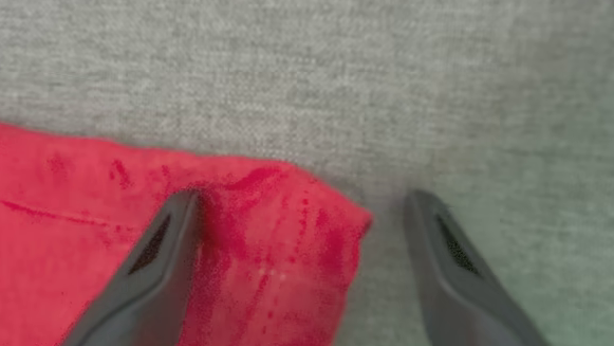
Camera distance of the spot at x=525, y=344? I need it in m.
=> 0.071
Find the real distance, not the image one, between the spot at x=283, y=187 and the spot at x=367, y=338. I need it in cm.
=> 2.9
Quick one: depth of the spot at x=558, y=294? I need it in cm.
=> 8.2
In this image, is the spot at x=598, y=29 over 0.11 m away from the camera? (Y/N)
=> N.
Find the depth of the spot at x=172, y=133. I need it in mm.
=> 92
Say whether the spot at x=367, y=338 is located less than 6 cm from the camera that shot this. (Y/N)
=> N.
